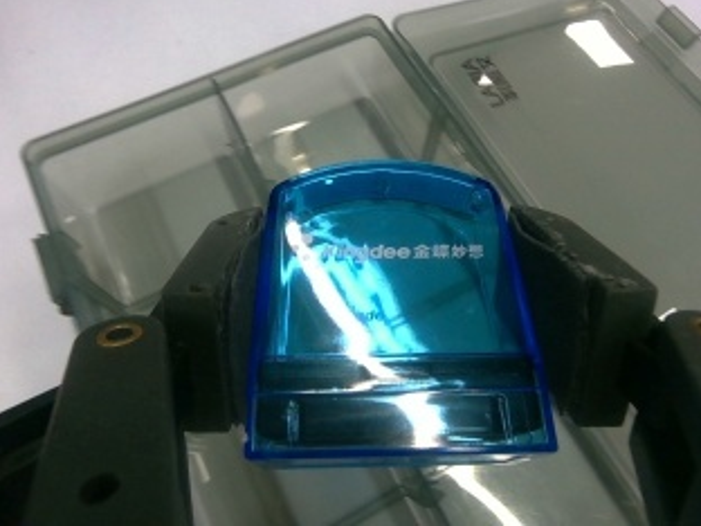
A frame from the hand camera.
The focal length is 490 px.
How much jaw opening does the small blue translucent case require?
Options: 1 centimetre | 5 centimetres | 2 centimetres | 3 centimetres
5 centimetres
Need depth of the small blue translucent case from the camera.
Options: 3 centimetres | 5 centimetres | 2 centimetres | 8 centimetres
8 centimetres
